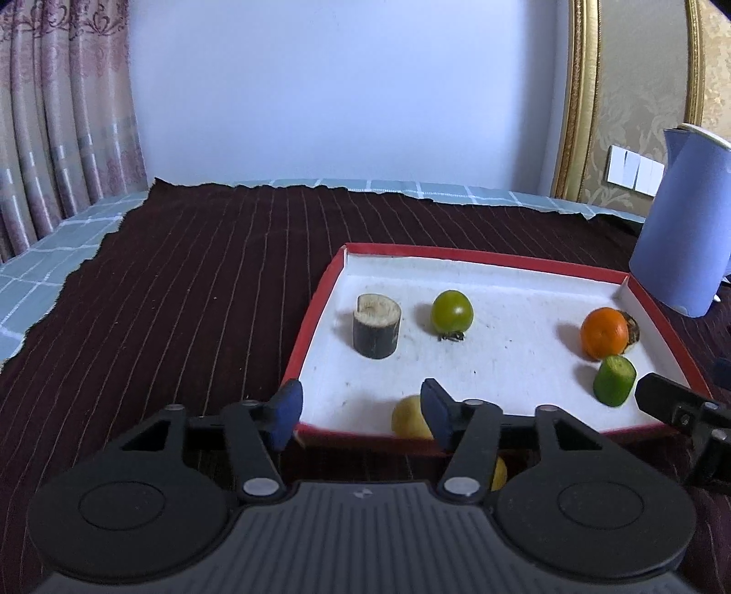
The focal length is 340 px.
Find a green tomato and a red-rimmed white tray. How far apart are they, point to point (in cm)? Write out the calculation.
Green tomato: pixel (452, 312), depth ≈ 24.9 cm
Red-rimmed white tray: pixel (320, 297), depth ≈ 25.5 cm
Offset in the image plane ≈ 9.9 cm
Depth offset = 25.5 - 24.9 = 0.6 cm
Total distance = √(offset in the image plane² + depth offset²) = √(9.9² + 0.6²) = 9.9 cm
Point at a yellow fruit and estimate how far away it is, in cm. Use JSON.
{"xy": [409, 417], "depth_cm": 17.8}
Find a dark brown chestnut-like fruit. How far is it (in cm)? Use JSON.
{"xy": [632, 328], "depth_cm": 23.2}
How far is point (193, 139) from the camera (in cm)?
84.2
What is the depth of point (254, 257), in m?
0.361
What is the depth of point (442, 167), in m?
0.796
